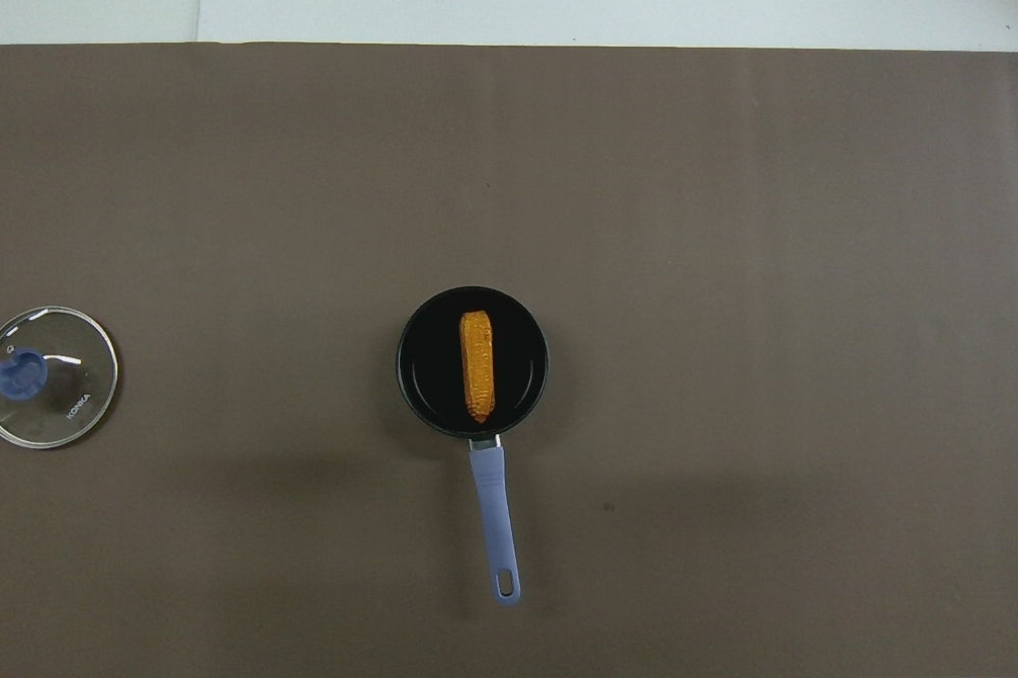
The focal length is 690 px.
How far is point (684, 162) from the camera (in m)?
0.913
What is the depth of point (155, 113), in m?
0.917
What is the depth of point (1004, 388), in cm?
87.9
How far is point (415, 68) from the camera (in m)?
0.928
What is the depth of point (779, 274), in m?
0.891
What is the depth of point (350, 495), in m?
0.849
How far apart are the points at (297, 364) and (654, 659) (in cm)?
56.0
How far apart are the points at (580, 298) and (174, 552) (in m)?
0.580
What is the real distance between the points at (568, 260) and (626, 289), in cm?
8.4
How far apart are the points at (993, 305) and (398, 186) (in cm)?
77.9
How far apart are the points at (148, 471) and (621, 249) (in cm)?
64.9
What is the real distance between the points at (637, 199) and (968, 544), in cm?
58.7
